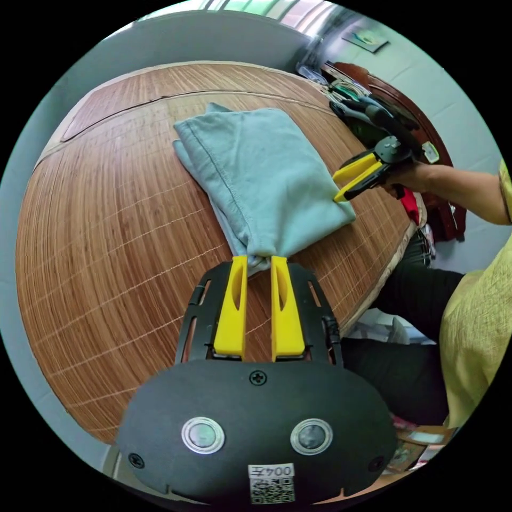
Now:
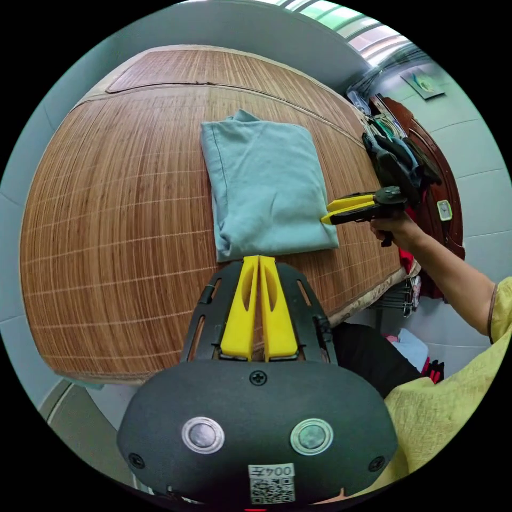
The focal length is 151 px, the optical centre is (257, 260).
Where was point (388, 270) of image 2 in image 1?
[402, 227]
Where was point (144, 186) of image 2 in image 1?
[127, 221]
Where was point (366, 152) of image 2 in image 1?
[339, 119]
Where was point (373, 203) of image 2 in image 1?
[381, 164]
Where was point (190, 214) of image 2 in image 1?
[190, 234]
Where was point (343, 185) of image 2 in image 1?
[333, 156]
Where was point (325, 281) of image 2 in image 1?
[353, 259]
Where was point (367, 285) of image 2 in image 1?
[390, 249]
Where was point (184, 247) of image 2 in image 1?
[197, 274]
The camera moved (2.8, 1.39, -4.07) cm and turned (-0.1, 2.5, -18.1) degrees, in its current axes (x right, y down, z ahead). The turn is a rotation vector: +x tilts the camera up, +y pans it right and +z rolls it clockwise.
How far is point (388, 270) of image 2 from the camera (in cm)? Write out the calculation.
Match in image 1: (402, 227)
Lens distortion: too large to triangulate
Estimated depth ≈ 56.0 cm
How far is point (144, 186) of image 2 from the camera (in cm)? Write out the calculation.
Match in image 1: (127, 221)
Lens distortion: too large to triangulate
Estimated depth ≈ 21.0 cm
